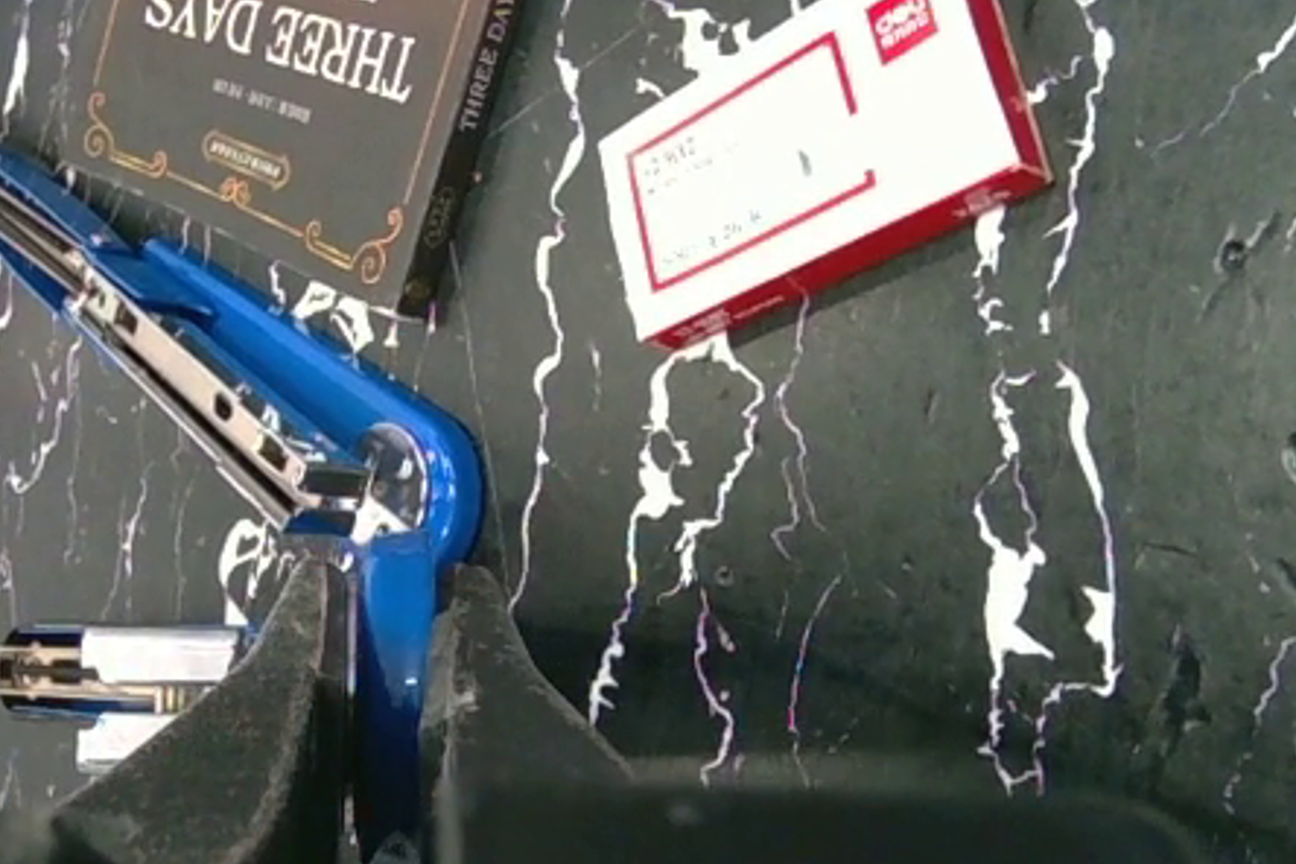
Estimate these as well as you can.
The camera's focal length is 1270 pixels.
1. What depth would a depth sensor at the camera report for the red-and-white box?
Roughly 18.8 cm.
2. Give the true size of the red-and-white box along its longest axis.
Roughly 6.9 cm.
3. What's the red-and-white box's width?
Roughly 4.1 cm.
